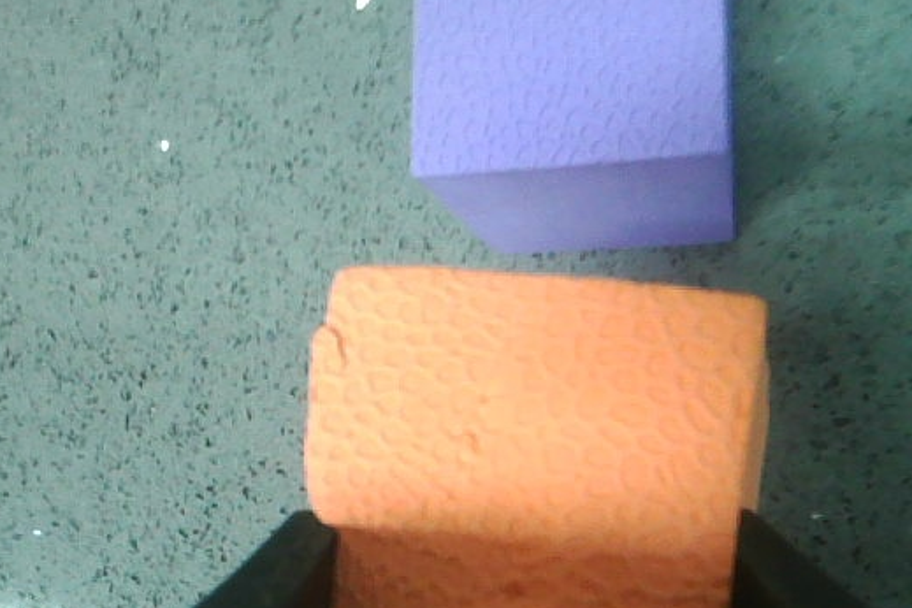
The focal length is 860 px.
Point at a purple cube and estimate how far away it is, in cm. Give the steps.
Position in the image: (571, 108)
Opposite edges: (413, 119), (730, 119)
Apparent span = 730 − 413 = 317 px
Real span ≈ 6.0 cm
Depth = focal length × real span ÷ apparent span = 860 × 6.0 ÷ 317 = 16.3 cm
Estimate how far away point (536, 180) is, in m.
0.167
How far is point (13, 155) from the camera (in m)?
0.273
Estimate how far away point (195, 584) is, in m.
0.235
